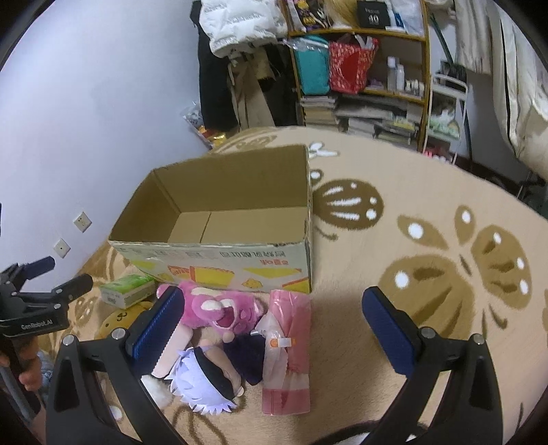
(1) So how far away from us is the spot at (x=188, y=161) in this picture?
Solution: 27.4 cm
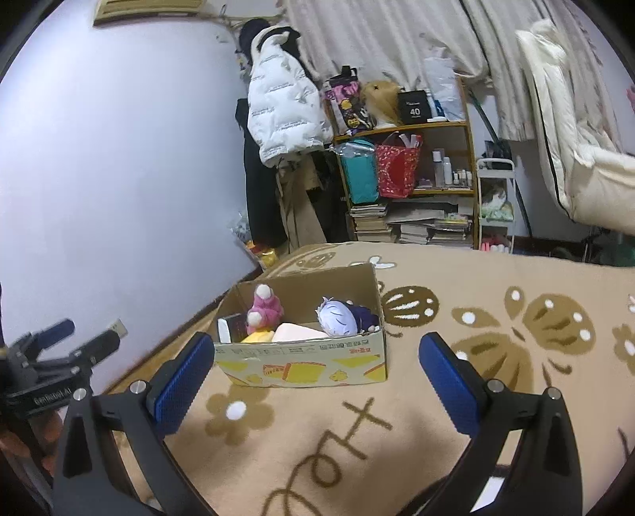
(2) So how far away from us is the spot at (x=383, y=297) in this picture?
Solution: 45.9 cm
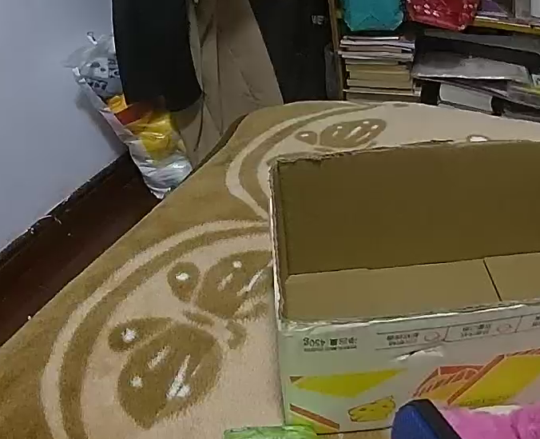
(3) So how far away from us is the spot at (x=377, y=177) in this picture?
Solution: 33.7 cm
